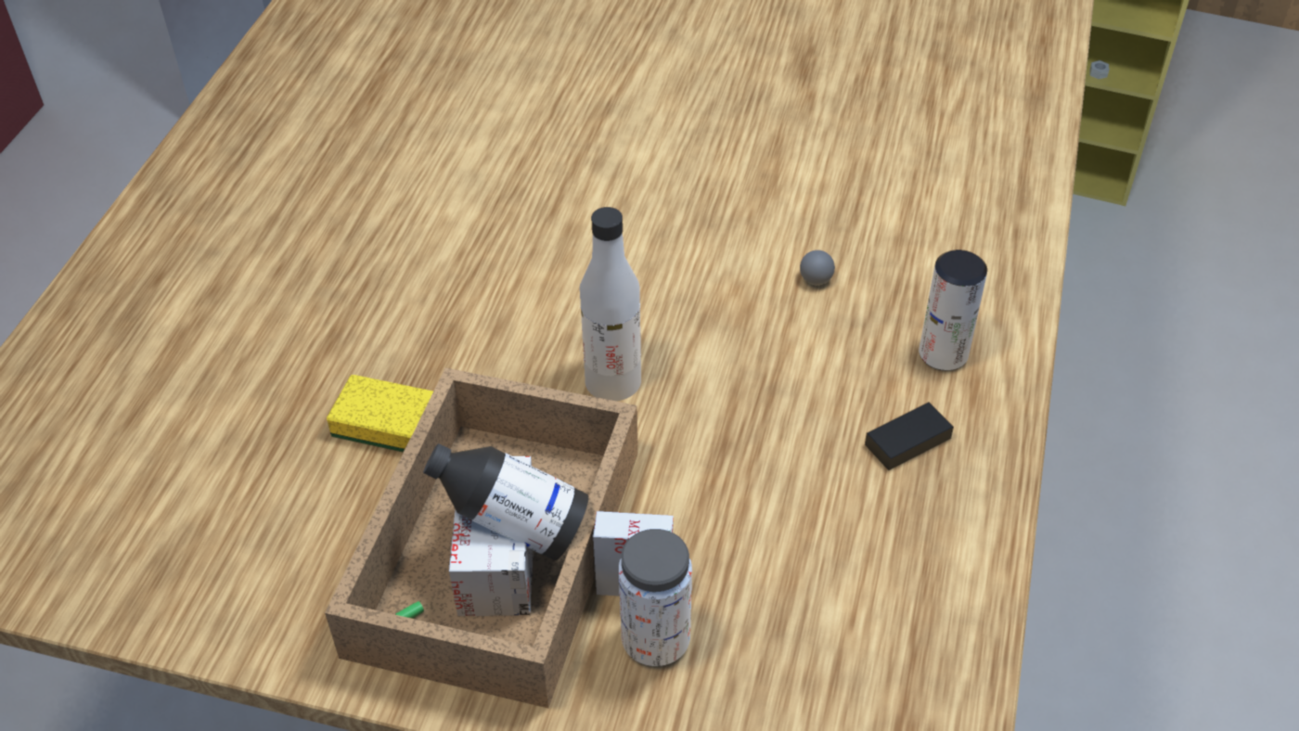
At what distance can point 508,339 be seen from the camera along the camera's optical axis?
5.228 ft

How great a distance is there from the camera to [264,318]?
161.8 cm

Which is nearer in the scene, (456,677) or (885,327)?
(456,677)

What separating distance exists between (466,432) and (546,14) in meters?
0.761

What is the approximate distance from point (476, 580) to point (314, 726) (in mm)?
977

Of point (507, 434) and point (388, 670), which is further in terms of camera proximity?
point (507, 434)

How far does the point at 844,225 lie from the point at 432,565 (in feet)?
2.137

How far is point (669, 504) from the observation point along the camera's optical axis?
56.63 inches

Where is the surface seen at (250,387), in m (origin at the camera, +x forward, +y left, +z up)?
(1.548, 0.424, -0.023)

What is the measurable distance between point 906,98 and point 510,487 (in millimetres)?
871

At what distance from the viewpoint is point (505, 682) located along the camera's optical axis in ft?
4.174

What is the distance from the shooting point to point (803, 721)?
1276 mm

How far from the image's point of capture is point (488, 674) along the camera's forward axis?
1.270m

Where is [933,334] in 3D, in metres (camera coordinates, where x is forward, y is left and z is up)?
(1.523, -0.298, 0.033)

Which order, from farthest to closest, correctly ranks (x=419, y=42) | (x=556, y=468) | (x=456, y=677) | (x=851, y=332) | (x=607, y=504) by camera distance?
(x=419, y=42), (x=851, y=332), (x=556, y=468), (x=607, y=504), (x=456, y=677)

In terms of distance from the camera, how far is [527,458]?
4.529 ft

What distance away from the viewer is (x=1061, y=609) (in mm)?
2283

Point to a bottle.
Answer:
(610, 313)
